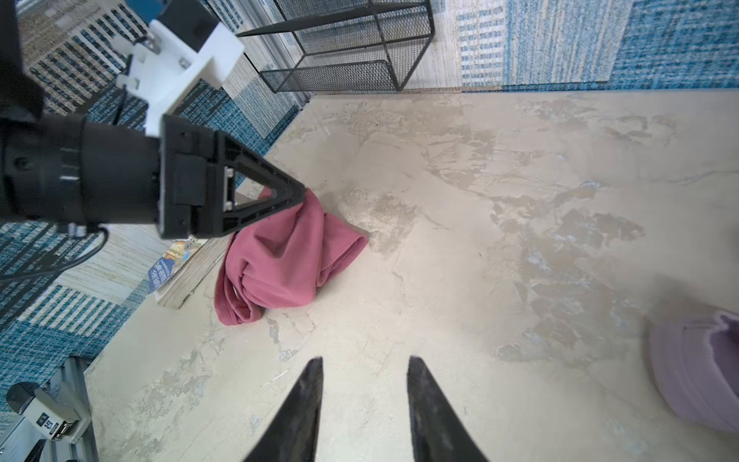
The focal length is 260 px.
Between the point at (312, 121) and the point at (430, 61), the object deeper in the scene is the point at (312, 121).
Checking the point at (560, 82) against the point at (157, 78), the farther from the camera turns out to be the point at (560, 82).
Of the pair the point at (144, 14) and the point at (387, 216), the one farther out is the point at (144, 14).
The depth of the point at (665, 99) is 29 cm.
